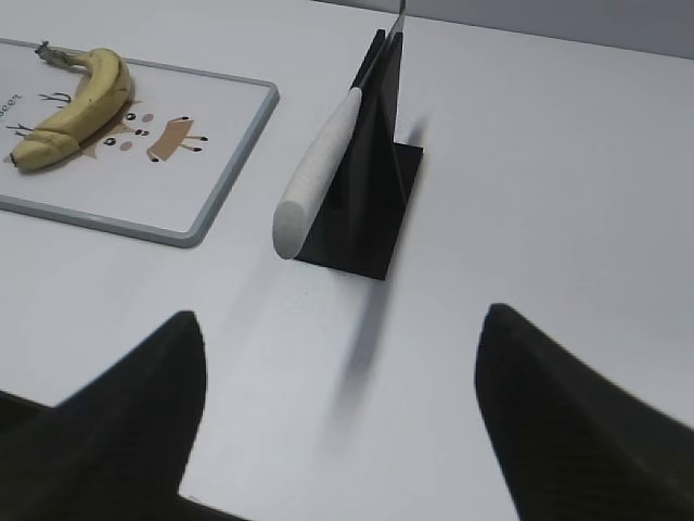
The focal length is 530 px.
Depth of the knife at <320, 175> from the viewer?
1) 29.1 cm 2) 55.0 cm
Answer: 1
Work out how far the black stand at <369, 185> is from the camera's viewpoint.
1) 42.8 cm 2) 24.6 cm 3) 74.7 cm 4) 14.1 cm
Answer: 1
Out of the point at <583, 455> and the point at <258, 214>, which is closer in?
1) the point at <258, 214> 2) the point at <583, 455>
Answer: 2
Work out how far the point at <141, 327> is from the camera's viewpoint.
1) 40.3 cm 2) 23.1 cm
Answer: 1
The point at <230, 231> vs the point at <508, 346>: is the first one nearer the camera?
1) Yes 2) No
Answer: 2
